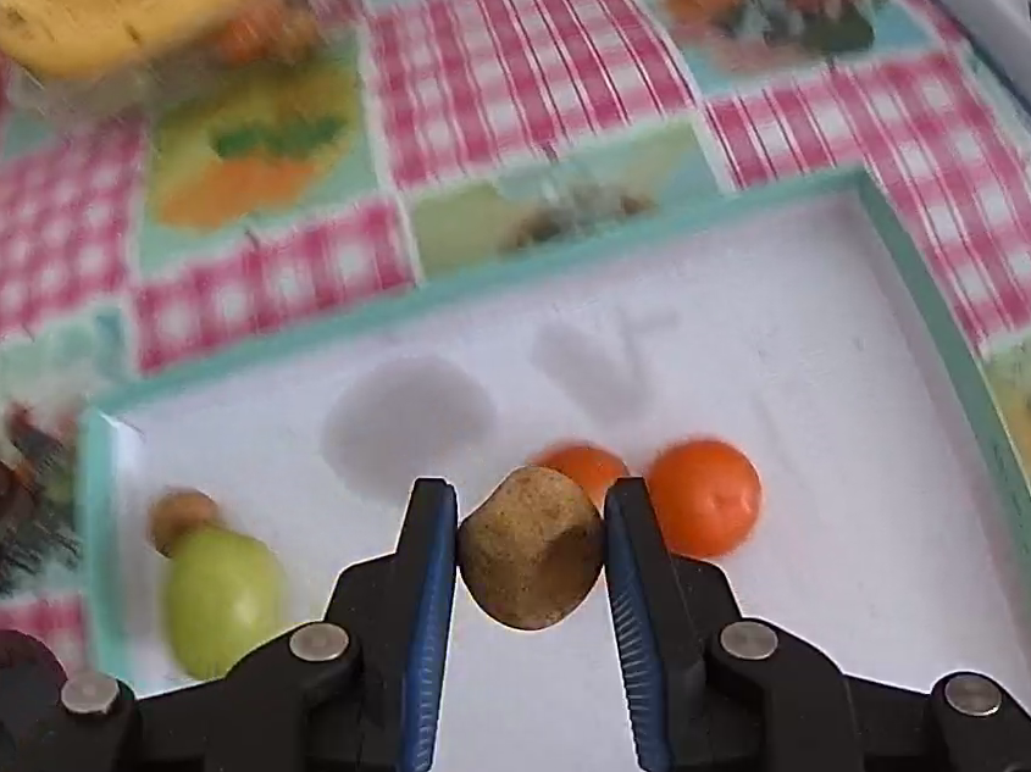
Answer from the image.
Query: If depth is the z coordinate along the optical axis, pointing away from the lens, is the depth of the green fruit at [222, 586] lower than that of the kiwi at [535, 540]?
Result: no
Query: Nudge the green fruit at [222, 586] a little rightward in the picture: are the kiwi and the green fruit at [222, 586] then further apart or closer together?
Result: closer together
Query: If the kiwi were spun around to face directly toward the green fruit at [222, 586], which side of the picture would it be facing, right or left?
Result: left
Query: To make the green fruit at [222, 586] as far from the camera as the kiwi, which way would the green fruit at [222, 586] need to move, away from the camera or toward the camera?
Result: toward the camera
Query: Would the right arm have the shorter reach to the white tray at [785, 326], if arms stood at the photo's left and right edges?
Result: yes
